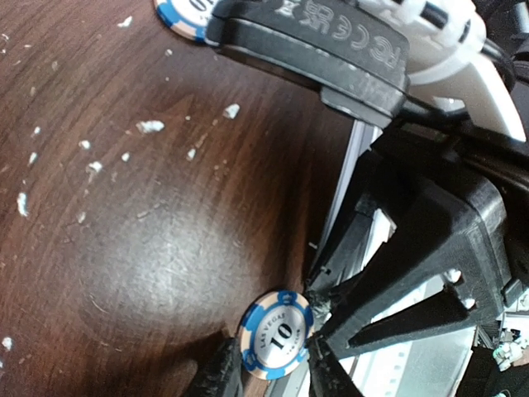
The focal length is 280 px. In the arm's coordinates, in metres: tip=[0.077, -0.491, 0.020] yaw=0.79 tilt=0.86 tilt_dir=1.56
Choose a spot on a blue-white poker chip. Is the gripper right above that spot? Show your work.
Blue-white poker chip: at (278, 322)
Going straight down, the gripper lands at: (259, 343)
Offset right in the image ~ 0.009 m
Offset up in the image ~ 0.008 m
Image right, in the arm's axes = (cos(yaw), sin(yaw)) = (cos(0.79), sin(0.79)) = (0.704, 0.710)
Image up, in the arm's axes = (-sin(yaw), cos(yaw)) = (-0.710, 0.704)
Move = offset right * image right + offset up * image up = 0.009 * (0.704, 0.710) + 0.008 * (-0.710, 0.704) = (0.001, 0.012) m
Goal = tip + move = (0.077, -0.491) + (0.001, 0.012) = (0.078, -0.479) m
Distance to move = sqrt(0.001**2 + 0.012**2) = 0.012 m
Lined up (within 0.02 m)? 0.012 < 0.02, so yes
